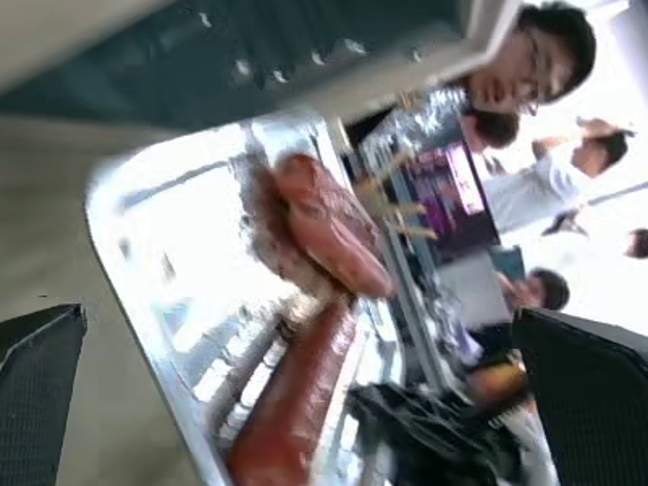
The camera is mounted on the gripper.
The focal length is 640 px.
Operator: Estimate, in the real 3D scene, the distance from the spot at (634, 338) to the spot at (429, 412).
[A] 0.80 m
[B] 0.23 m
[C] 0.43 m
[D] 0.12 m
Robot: B
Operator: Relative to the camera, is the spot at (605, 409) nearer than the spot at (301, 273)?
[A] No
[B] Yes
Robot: B
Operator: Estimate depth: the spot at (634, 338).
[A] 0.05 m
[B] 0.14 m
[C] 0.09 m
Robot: C
